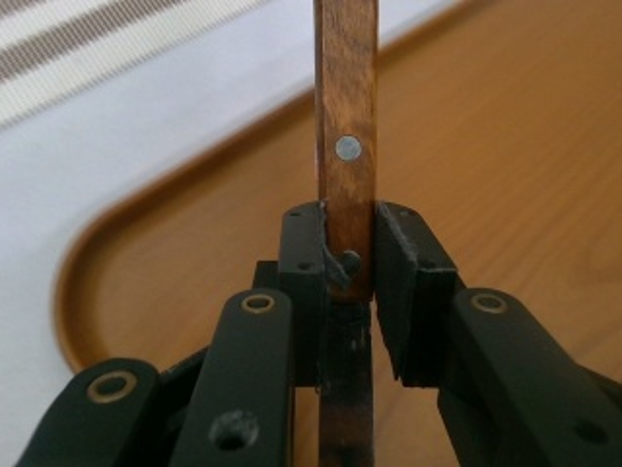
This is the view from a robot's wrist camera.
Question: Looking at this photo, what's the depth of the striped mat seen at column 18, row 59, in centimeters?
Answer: about 14.5 centimeters

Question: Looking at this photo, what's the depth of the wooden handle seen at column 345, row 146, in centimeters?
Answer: about 9.9 centimeters

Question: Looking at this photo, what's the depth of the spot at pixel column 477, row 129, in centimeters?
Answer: about 17.9 centimeters

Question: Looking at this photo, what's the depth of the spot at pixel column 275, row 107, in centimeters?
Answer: about 15.0 centimeters

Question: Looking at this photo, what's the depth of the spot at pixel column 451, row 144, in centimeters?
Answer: about 17.4 centimeters

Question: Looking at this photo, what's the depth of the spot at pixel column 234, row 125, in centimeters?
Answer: about 15.8 centimeters

